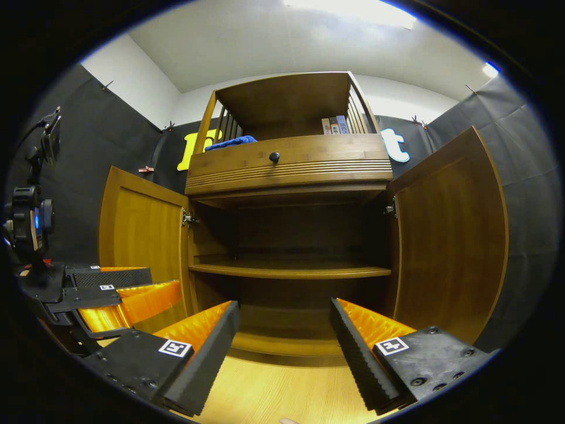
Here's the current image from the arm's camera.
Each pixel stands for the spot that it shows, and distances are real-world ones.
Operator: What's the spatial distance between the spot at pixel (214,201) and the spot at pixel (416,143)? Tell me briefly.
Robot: Estimated: 956 millimeters.
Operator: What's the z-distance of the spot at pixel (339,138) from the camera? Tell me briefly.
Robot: Roughly 280 millimeters.
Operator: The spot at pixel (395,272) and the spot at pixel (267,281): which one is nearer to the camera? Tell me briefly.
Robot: The spot at pixel (395,272), I think.
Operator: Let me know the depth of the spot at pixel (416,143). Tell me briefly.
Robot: Estimated at 718 millimeters.
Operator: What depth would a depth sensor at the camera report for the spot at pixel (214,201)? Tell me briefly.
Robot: Approximately 372 millimeters.
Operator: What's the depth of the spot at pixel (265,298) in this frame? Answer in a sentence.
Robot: I'd say 520 millimeters.
